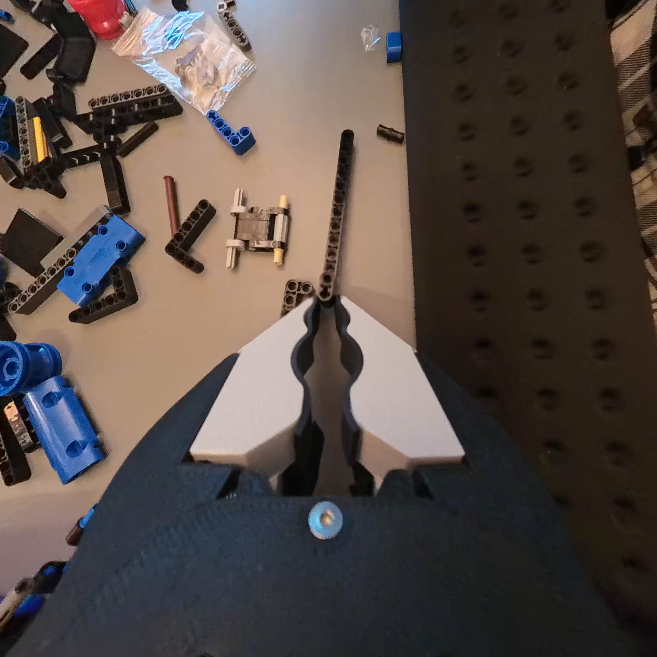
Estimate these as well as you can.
(1) Of point (488, 253) and the dark brown rod near (170, 204), is the latter farther from the camera?
Solution: yes
(2) What is the depth value of the dark studded mat near (533, 213)? Roughly is fine.
Solution: 13 cm
(3) Not the pixel distance, the real one: how far is point (536, 338) from the grey table near (320, 89)? Roughly is fine.
Solution: 19 cm
(4) What depth would a depth sensor at the camera report for the long black beam near (337, 213)? Roughly is fine.
Solution: 16 cm
